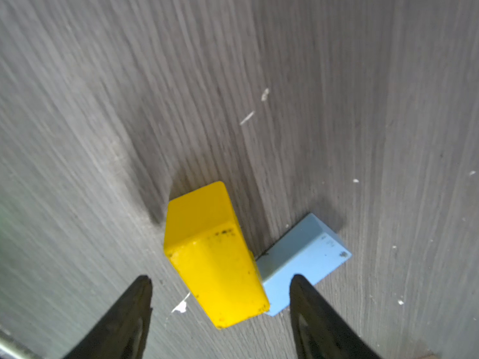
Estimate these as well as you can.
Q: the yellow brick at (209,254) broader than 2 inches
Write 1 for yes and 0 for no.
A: 0
